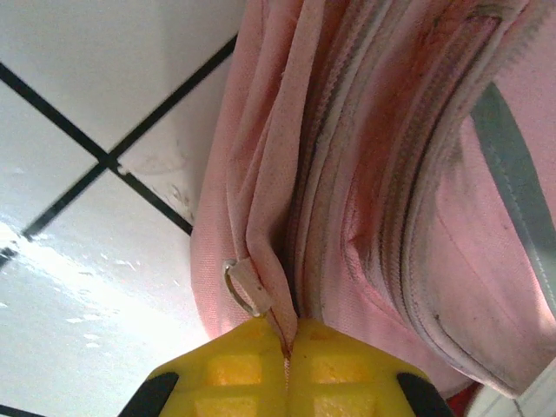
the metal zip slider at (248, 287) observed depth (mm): 91
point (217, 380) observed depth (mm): 71
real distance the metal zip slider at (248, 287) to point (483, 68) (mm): 107
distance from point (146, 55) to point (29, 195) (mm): 59
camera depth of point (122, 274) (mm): 134
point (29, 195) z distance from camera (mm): 109
